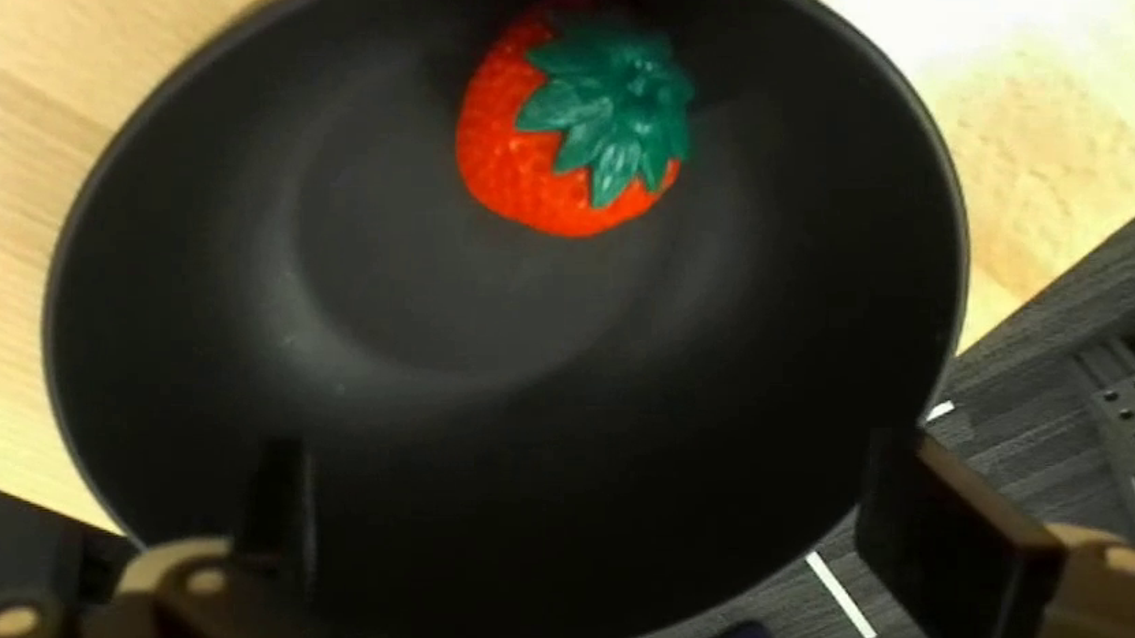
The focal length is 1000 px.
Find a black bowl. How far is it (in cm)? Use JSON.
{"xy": [581, 409], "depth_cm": 26.2}
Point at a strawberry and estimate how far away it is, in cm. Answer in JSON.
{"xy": [581, 92], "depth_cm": 19.0}
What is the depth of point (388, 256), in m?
0.241
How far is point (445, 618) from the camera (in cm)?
25.3
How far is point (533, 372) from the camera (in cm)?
26.3
